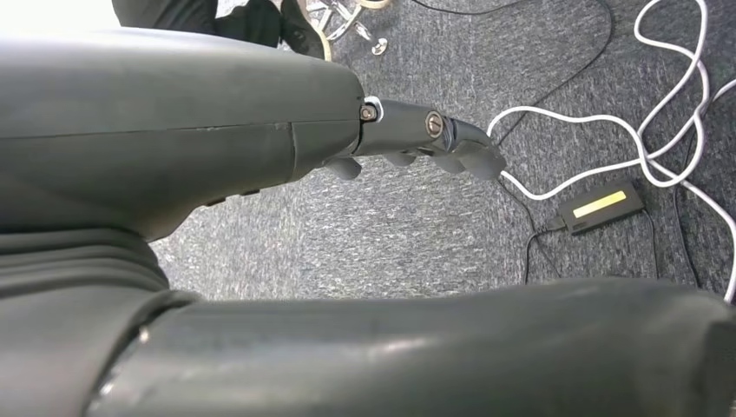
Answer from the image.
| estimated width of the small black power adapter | 0.043 meters |
